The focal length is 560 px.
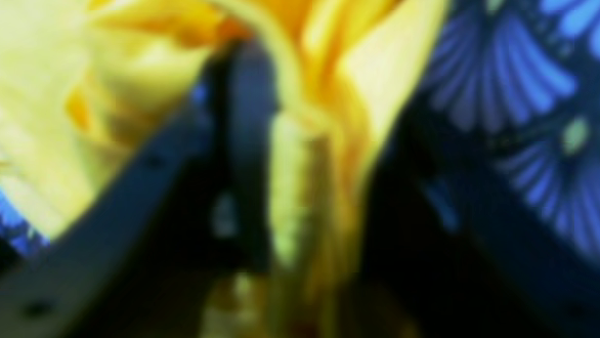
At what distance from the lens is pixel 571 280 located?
6.2cm

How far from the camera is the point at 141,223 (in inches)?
2.90

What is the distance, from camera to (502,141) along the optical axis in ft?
0.32

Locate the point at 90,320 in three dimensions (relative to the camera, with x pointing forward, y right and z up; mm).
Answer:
(60, -21, -15)

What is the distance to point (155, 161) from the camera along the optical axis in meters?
0.09

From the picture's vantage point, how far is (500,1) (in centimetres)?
9.3

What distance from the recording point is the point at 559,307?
0.06 metres

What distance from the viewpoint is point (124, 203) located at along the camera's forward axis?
0.255 feet

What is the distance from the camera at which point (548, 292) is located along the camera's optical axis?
60mm

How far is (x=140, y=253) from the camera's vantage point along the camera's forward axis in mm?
69
